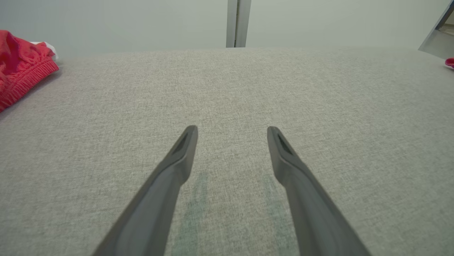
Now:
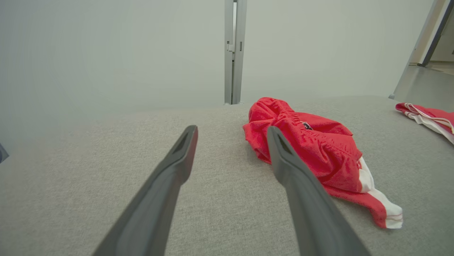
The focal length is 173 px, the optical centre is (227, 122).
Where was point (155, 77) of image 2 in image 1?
[136, 11]
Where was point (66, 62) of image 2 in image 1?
out of view
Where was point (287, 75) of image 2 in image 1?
[305, 18]
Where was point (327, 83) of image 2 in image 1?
[349, 33]
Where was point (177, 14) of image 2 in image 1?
out of view
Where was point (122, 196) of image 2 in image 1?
[65, 181]
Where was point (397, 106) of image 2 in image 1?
[447, 61]
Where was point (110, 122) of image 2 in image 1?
[66, 63]
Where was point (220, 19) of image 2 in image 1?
out of view
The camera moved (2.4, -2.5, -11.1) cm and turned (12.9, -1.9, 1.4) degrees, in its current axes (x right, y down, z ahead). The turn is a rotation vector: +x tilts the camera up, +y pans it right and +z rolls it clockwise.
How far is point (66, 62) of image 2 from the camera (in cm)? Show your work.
Match in image 1: out of view, so can't triangulate
Depth: about 60.2 cm
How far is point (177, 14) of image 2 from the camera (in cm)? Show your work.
Match in image 1: out of view, so can't triangulate
Depth: about 60.1 cm
